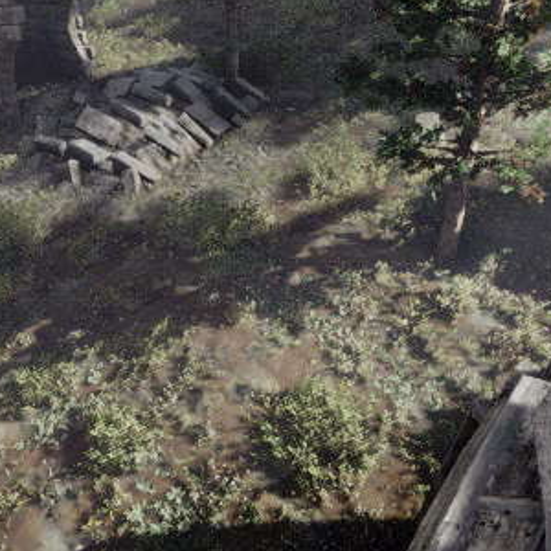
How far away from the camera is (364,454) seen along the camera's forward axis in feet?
27.9

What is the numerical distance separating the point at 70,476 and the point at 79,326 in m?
3.45

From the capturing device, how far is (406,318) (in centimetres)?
1088

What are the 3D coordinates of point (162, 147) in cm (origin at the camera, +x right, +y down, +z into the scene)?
(-296, -316, 1540)

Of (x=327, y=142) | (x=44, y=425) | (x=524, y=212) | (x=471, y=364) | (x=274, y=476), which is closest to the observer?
(x=274, y=476)

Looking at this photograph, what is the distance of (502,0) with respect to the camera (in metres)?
9.95

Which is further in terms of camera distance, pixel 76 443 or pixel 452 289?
pixel 452 289

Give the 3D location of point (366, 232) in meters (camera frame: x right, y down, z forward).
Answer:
(1.71, -0.76, 12.71)

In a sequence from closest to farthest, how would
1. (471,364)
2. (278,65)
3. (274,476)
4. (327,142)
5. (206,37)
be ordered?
(274,476), (471,364), (327,142), (278,65), (206,37)

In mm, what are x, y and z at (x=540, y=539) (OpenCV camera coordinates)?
(1619, 1654, 3792)

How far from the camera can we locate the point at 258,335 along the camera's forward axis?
10.4m

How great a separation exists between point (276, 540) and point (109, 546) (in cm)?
234

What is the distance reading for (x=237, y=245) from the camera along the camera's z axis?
41.4 feet

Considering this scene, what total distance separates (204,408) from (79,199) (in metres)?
7.77

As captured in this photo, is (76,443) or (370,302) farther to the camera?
(370,302)

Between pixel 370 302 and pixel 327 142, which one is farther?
pixel 327 142

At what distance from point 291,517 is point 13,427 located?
16.1 ft

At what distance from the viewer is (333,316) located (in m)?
10.8

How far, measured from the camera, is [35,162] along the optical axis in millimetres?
15958

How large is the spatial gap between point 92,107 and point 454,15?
1025 centimetres

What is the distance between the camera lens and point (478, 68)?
8.98 m

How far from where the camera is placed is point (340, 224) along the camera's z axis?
42.4 feet

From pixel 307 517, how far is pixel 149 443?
2588mm
